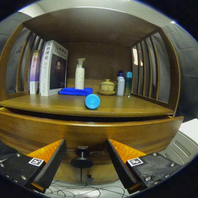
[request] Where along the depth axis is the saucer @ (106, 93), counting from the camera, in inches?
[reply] about 16.2 in
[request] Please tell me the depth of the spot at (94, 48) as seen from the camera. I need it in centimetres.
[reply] about 48.2 cm
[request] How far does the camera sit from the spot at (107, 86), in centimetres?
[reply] about 40.5 cm
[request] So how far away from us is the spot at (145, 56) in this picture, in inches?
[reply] about 13.9 in
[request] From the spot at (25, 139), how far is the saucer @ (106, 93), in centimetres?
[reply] about 36.6 cm
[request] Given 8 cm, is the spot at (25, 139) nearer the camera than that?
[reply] no
